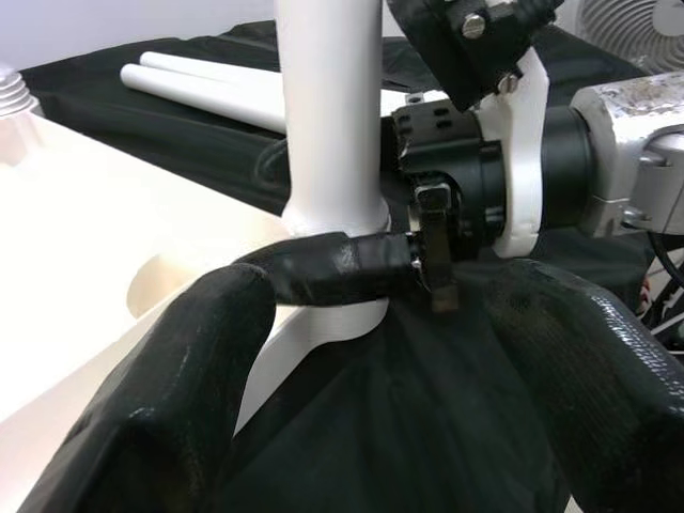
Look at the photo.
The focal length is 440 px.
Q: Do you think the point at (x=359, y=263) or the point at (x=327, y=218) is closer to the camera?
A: The point at (x=359, y=263).
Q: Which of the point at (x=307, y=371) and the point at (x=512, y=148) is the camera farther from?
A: The point at (x=307, y=371).
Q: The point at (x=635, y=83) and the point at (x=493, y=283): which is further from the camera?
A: The point at (x=635, y=83).
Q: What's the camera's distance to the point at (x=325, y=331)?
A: 8.2 inches.
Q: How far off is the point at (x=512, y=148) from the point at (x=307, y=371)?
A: 5.3 inches.
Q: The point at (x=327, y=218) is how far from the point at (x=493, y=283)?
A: 3.5 inches.
